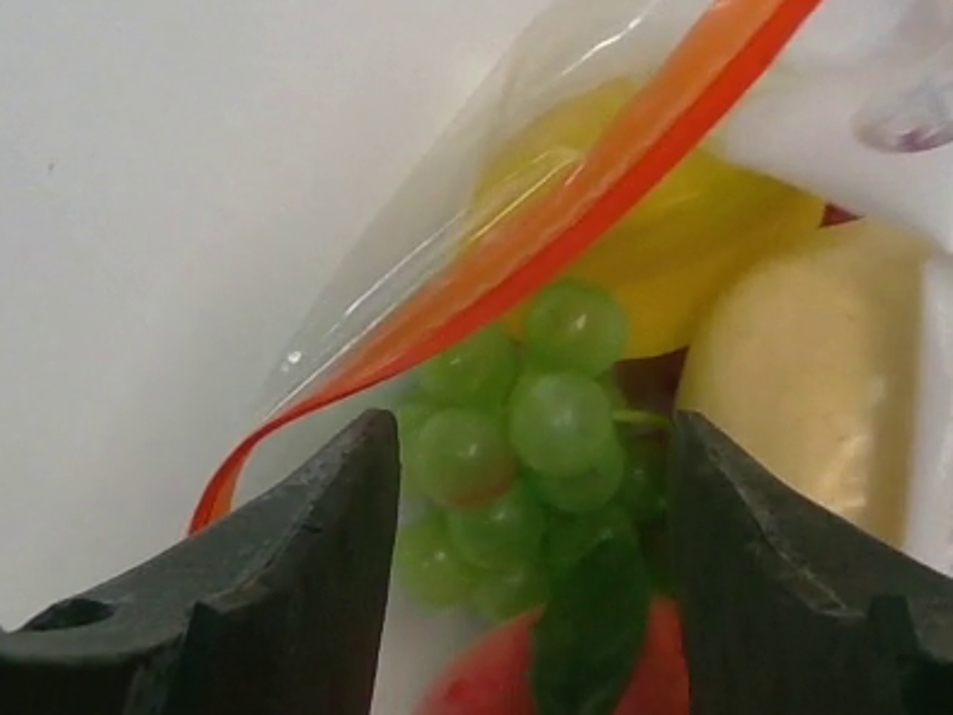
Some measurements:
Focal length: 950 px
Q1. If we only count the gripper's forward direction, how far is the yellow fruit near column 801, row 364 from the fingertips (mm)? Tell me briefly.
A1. Approximately 8 millimeters.

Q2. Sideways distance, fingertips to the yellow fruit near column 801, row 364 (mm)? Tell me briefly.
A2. 43 millimeters right, approximately.

